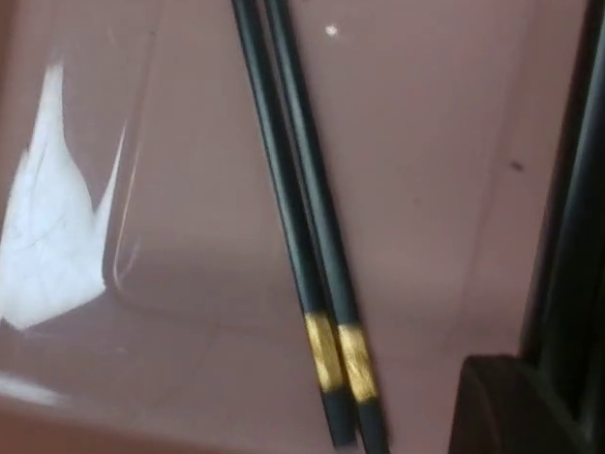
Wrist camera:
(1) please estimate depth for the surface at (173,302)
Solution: 23.8 centimetres, roughly.
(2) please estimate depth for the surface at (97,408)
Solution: 24.0 centimetres, roughly.
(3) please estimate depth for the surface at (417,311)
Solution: 24.9 centimetres, roughly.
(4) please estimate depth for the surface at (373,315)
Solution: 24.7 centimetres, roughly.
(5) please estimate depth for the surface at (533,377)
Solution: 11.0 centimetres, roughly.
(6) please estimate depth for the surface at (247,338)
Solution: 24.3 centimetres, roughly.
